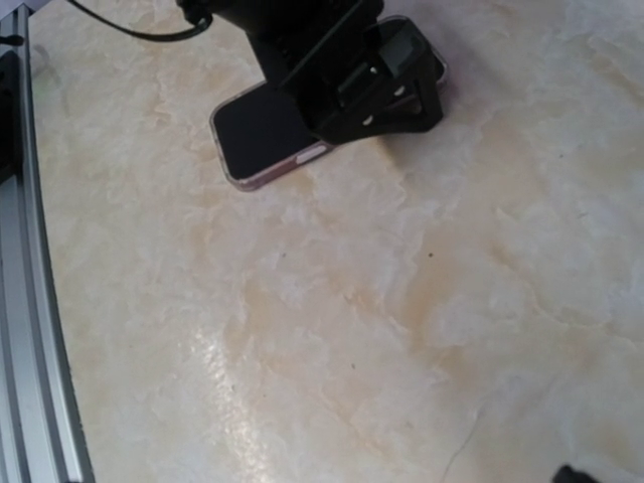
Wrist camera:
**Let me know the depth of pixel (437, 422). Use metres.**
0.221 metres from the camera.

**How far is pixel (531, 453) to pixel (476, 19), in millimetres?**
Approximately 266 millimetres.

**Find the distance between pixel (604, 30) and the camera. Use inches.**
Estimated at 11.2 inches.

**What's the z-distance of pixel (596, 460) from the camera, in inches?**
About 7.5 inches from the camera.

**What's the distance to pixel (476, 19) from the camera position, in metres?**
Approximately 0.318 metres.

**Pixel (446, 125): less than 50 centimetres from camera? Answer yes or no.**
Yes.

